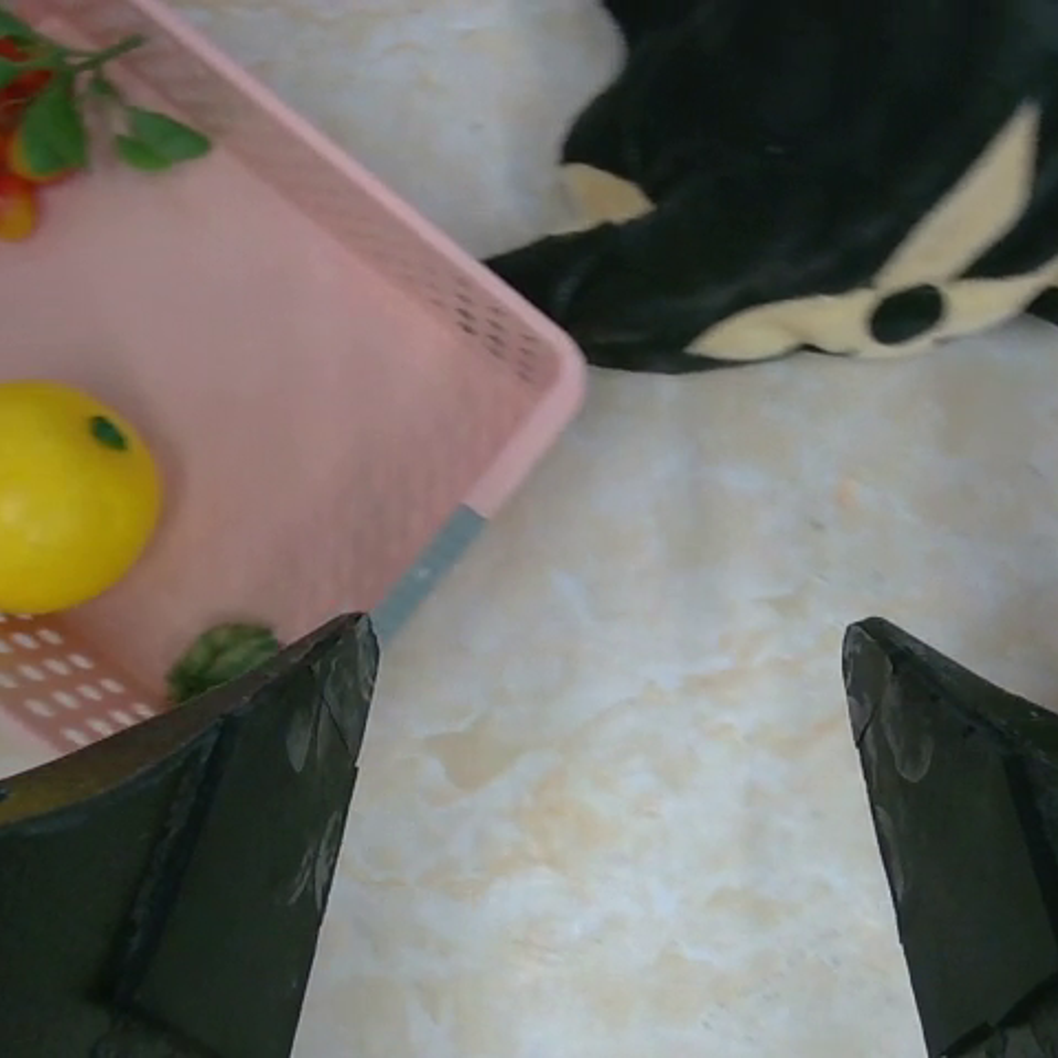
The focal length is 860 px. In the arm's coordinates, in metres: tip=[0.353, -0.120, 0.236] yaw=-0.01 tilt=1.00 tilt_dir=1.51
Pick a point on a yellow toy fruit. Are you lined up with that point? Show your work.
Yellow toy fruit: at (25, 486)
Going straight down, the gripper lands at: (575, 640)
Gap right in the image ≈ -0.182 m
Gap up in the image ≈ 0.049 m
Image right, in the arm's axes = (cos(yaw), sin(yaw)) = (cos(-0.01), sin(-0.01)) = (1.000, -0.010)
Image up, in the arm's axes = (-sin(yaw), cos(yaw)) = (0.010, 1.000)
Move = gap right · image right + gap up · image up = -0.182 · (1.000, -0.010) + 0.049 · (0.010, 1.000) = (-0.182, 0.051) m
Goal = tip + move = (0.353, -0.120) + (-0.182, 0.051) = (0.171, -0.069) m
Length of the move = √((-0.182)² + 0.051²) = 0.189 m
Lined up (within 0.02 m)? 0.189 ≥ 0.02, so no
